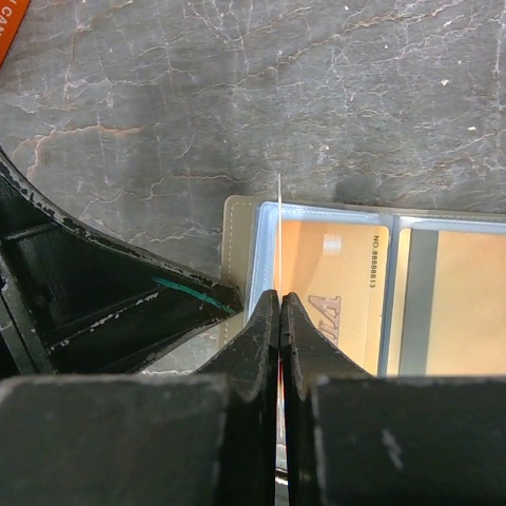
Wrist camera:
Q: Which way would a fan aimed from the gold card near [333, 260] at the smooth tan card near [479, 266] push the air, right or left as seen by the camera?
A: right
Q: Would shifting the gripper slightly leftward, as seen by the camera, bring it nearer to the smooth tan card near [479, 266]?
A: no
